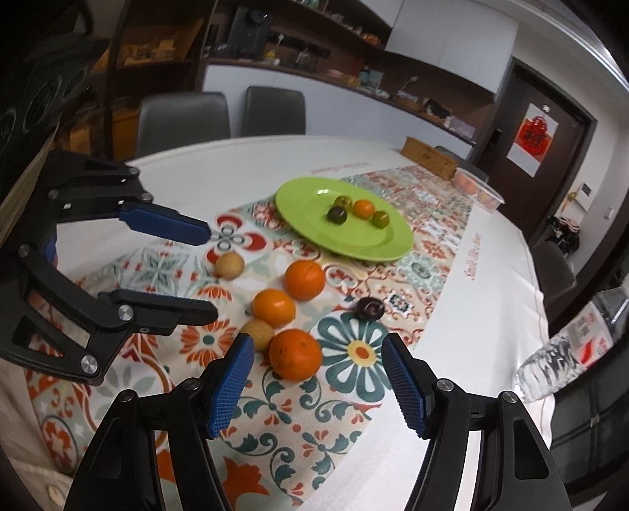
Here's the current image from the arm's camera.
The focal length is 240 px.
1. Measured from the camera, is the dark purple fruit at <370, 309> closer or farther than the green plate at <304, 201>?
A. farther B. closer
B
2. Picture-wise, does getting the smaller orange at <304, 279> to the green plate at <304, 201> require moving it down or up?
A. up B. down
A
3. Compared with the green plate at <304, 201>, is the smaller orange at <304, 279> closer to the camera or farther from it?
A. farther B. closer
B
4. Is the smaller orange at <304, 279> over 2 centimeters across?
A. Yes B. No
A
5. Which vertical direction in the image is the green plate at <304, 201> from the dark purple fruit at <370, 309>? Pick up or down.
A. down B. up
B
